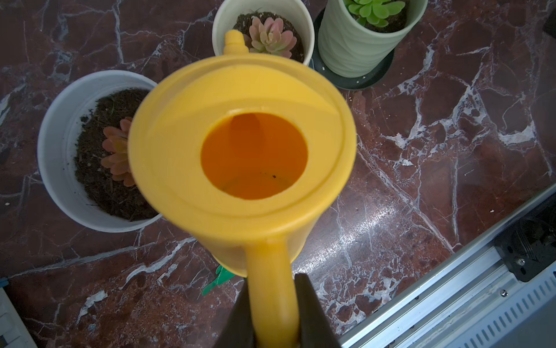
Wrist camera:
Prompt: Report the point-to-point distance between the handle seen at column 272, row 265 and the surface at column 396, row 170.
a. 12 in
b. 7 in
Response: a

Prompt: Which is the more distant of the surface at column 226, row 98 and the handle seen at column 272, row 265?
a. the handle seen at column 272, row 265
b. the surface at column 226, row 98
Response: b

Prompt: What depth does the camera see the surface at column 156, row 158 at? Roughly is fine.
Response: 3 in

Prompt: Can you tell me which is farther away, the surface at column 348, row 145 or the surface at column 396, row 170?
a. the surface at column 348, row 145
b. the surface at column 396, row 170
Response: b

